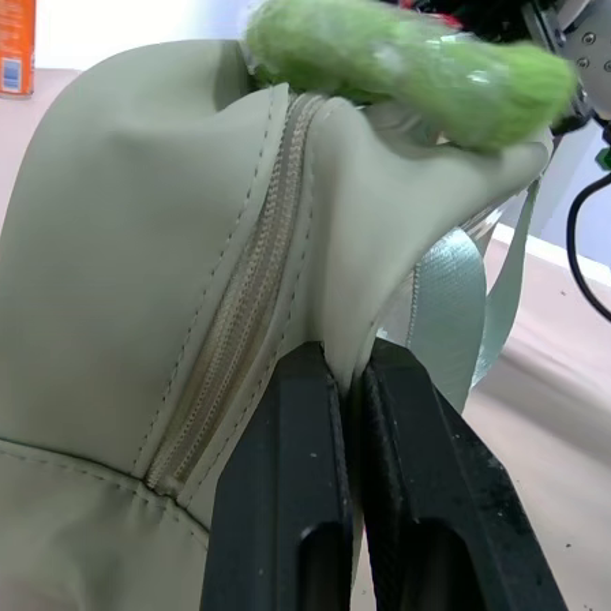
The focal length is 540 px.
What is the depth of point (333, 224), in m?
0.10
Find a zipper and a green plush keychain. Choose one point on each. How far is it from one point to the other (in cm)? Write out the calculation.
Zipper: pixel (240, 323), depth ≈ 10.2 cm
Green plush keychain: pixel (364, 51), depth ≈ 10.3 cm
Offset in the image plane ≈ 5.8 cm
Depth offset = 10.3 - 10.2 = 0.1 cm
Straight-line distance = sqrt(offset in the image plane^2 + depth offset^2) = sqrt(5.8^2 + 0.1^2) = 5.8 cm
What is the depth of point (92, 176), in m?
0.11
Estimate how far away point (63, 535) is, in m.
0.12
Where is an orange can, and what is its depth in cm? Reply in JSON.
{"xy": [4, 21], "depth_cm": 54.6}
